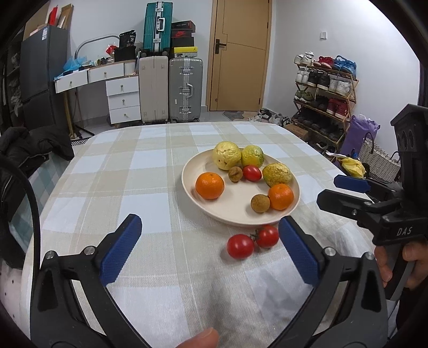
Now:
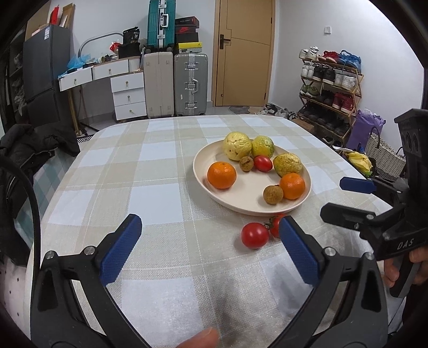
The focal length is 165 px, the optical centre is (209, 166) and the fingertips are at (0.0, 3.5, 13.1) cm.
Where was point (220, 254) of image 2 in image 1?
[207, 264]
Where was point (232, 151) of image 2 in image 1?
[221, 161]
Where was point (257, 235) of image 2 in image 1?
[243, 247]
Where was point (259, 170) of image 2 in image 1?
[248, 179]
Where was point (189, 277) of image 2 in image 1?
[176, 285]
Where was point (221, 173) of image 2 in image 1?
[209, 184]
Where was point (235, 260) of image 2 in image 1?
[221, 270]
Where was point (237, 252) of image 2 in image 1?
[223, 263]
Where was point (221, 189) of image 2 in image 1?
[209, 199]
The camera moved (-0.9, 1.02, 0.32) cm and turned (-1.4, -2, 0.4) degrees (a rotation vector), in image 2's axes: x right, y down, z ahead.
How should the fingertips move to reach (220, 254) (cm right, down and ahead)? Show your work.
Match in image 1: (207, 264)
Lens distortion: too large to triangulate
Depth by eye: about 16.8 cm
Right of the camera: about 1.3 cm
Down from the camera: about 10.0 cm
Offset = (right, down, depth) - fingertips = (1.3, 10.0, 16.8) - (0.0, 3.5, 13.1) = (1.3, 6.5, 3.7) cm
Is that point where the fingertips would close? no
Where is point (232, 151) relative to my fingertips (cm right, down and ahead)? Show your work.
Match in image 1: (221, 161)
Lens distortion: small
Without the rotation = (221, 161) rotated by (1.4, 2, -0.4) degrees = (227, 157)
Parallax in y = 157 - 151 = 6 px, too small to triangulate
Depth by eye: about 29.1 cm
Right of the camera: about 4.1 cm
Down from the camera: about -2.8 cm
Offset = (right, down, depth) - fingertips = (4.1, -2.8, 29.1) - (0.0, 3.5, 13.1) = (4.1, -6.3, 16.0) cm
Is that point where the fingertips would close? no
